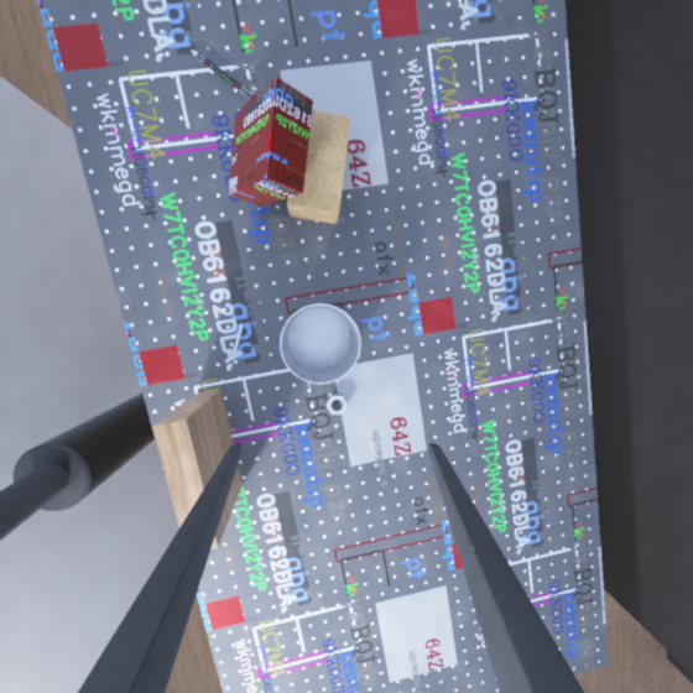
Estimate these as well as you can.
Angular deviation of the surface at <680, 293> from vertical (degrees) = 0
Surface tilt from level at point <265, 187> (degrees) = 90
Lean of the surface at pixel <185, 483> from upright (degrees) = 90
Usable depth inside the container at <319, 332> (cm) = 7.0
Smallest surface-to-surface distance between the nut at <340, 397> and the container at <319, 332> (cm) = 3.5
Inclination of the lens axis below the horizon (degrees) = 81
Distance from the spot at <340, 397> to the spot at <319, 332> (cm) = 9.3
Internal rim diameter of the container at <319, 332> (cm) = 8.8
